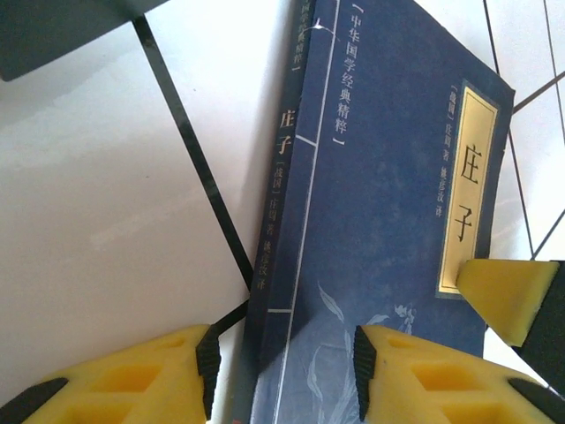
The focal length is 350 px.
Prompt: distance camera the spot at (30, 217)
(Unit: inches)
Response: about 2.8 inches

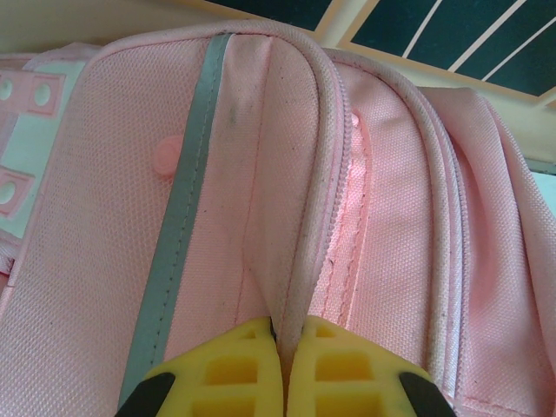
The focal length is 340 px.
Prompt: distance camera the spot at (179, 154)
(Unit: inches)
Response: about 4.7 inches

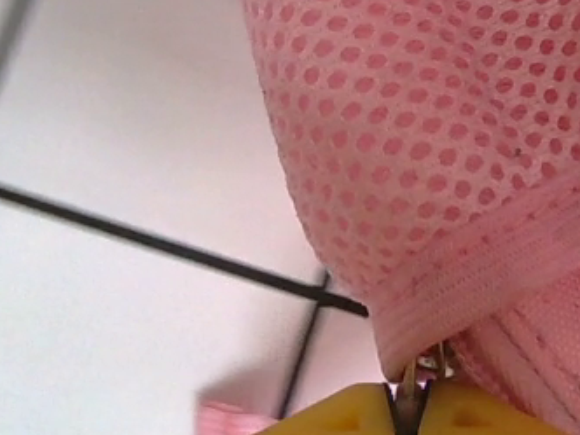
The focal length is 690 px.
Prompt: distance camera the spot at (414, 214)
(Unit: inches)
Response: about 3.2 inches

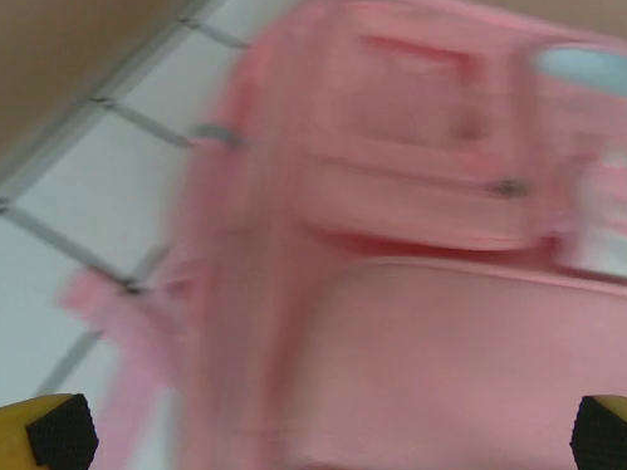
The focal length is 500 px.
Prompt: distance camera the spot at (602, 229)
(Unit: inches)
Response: about 9.3 inches

